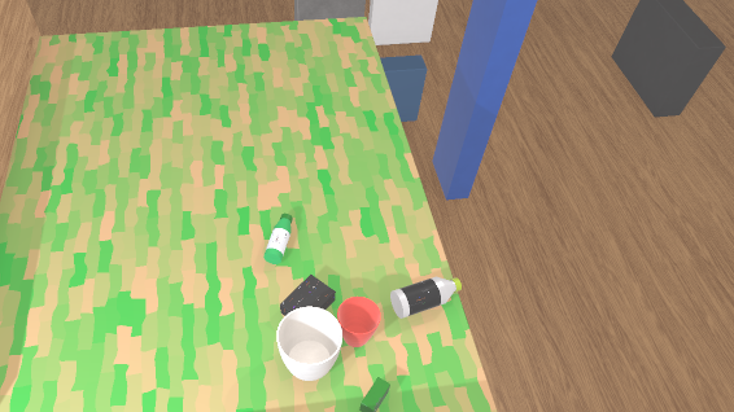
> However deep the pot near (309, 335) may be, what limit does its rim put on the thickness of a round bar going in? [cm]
~12.2 centimeters
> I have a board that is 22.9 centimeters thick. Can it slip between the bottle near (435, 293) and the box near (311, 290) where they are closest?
nope
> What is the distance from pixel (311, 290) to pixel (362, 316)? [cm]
~12.6 centimeters
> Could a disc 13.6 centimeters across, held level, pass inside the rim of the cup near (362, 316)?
nope
